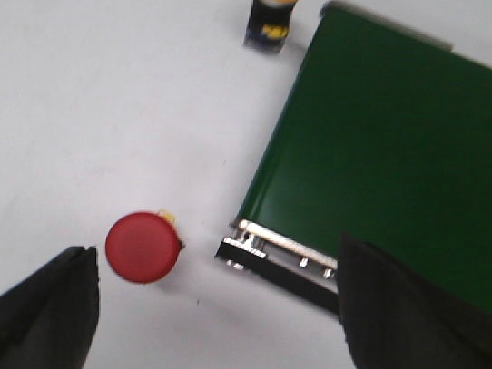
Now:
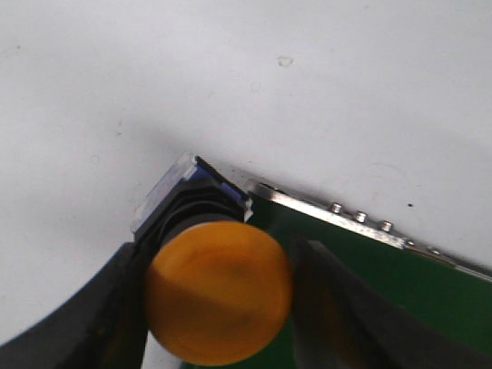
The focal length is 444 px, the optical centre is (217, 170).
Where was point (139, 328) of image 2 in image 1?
on the gripper
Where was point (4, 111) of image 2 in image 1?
out of view
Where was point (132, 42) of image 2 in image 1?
out of view
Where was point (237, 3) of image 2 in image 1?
out of view
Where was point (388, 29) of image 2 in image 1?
out of view
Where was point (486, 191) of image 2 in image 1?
out of view
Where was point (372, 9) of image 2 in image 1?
out of view
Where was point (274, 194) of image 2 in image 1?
out of view
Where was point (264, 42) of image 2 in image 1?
out of view
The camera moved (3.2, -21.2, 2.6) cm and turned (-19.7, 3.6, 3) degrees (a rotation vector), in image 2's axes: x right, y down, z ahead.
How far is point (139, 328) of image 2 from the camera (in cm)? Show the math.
Match in image 1: it moves with the camera, so can't triangulate
Depth ≈ 10.9 cm
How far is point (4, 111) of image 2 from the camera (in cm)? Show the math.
Match in image 1: out of view, so can't triangulate
Depth ≈ 25.0 cm
